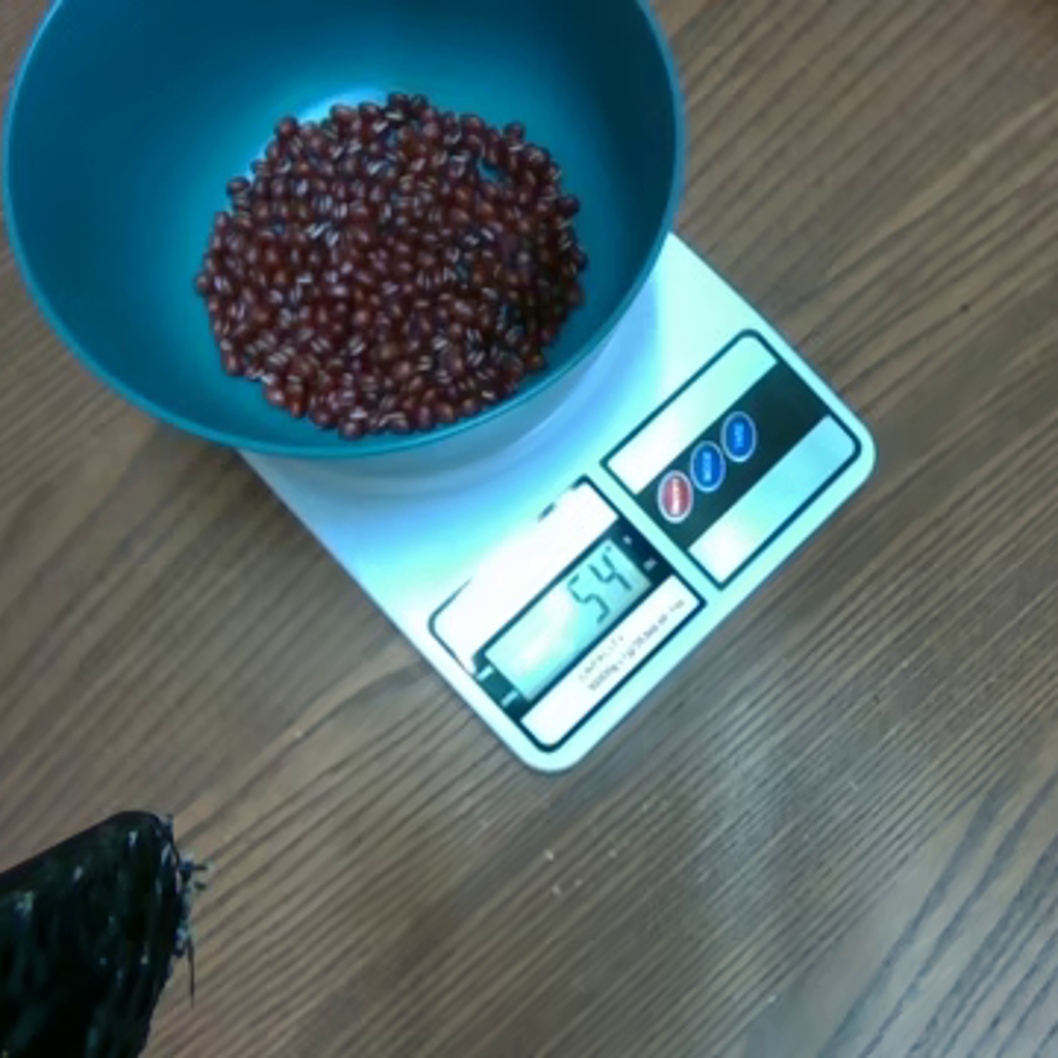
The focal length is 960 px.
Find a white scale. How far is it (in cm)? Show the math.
Pixel: (562, 542)
Edges: (397, 622), (745, 302)
Span in pixels = √((745 - 397)² + (622 - 302)²) = 473 px
Actual span ≈ 15.1 cm
Distance = focal length × actual span / span in pixels = 960 × 15.1 / 473 = 30.6 cm
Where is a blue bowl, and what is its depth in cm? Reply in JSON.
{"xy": [157, 89], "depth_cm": 26.8}
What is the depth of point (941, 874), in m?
0.300
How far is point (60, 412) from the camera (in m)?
0.323
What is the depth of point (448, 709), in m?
0.306
